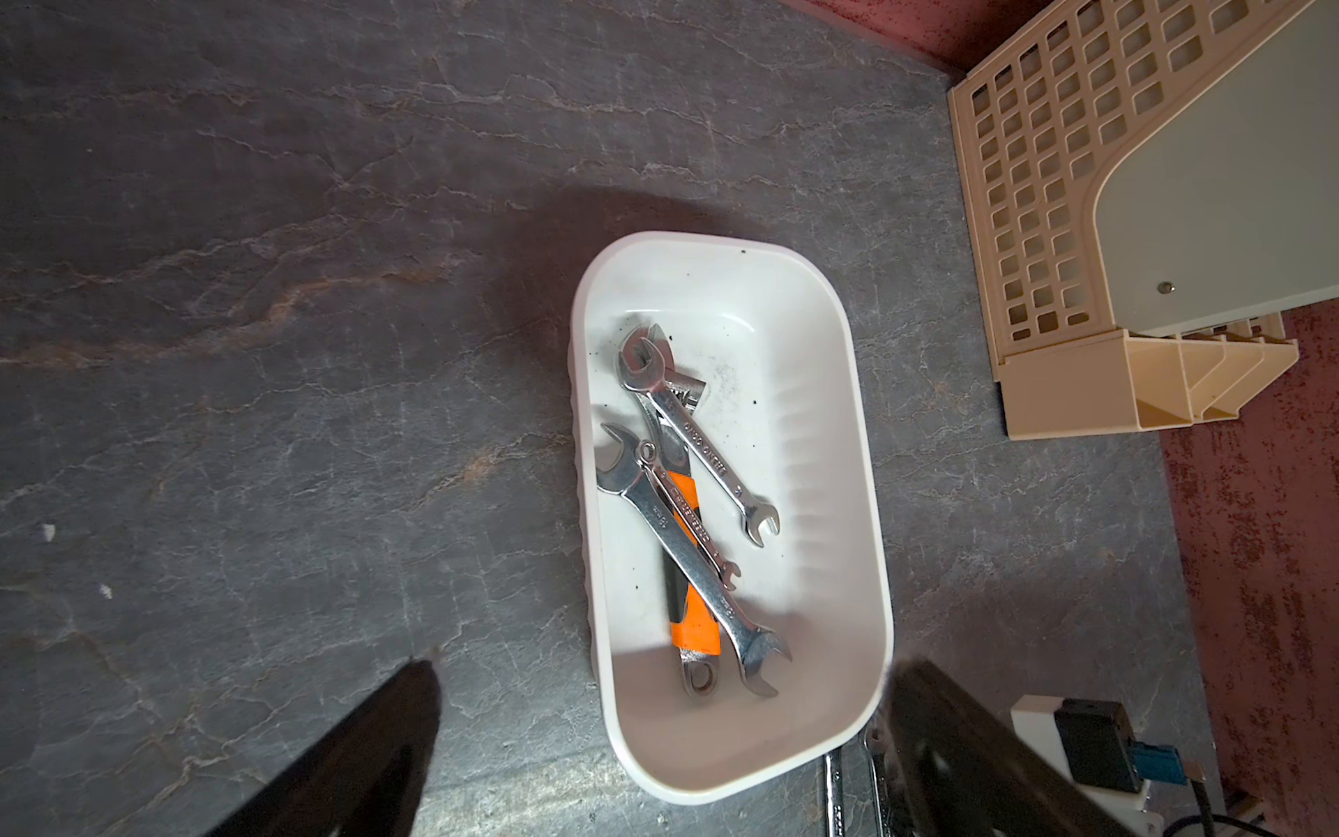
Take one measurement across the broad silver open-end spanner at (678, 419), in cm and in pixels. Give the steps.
True size ≈ 13.9 cm
Opposite edges: (624, 344), (760, 531)
Size in pixels = √((760 - 624)² + (531 - 344)²) = 231 px
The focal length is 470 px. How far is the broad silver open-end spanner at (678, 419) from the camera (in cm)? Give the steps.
Depth = focal length × true size / size in pixels = 470 × 13.9 / 231 = 28.3 cm
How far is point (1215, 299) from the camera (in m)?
0.318
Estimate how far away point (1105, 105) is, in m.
0.344
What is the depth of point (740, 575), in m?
0.281
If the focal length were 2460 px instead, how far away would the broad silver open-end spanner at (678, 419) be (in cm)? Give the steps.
Depth = focal length × true size / size in pixels = 2460 × 13.9 / 231 = 148.0 cm
